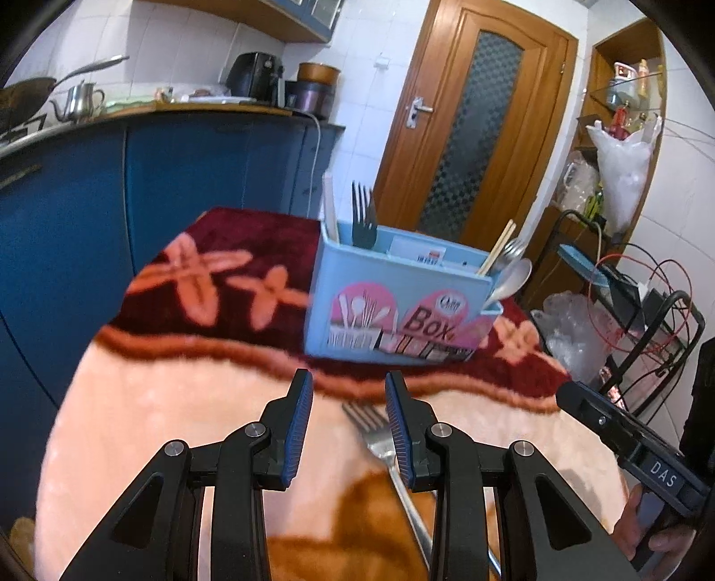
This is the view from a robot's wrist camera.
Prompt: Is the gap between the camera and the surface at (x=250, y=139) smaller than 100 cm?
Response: yes

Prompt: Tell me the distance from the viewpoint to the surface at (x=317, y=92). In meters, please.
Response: roughly 1.05 m

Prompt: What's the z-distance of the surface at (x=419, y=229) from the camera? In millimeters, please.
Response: roughly 1448 mm

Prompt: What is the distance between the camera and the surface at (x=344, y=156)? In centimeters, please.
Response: roughly 141 cm

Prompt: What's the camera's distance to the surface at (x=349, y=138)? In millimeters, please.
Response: roughly 1341 mm

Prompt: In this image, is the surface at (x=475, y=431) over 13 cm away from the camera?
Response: yes

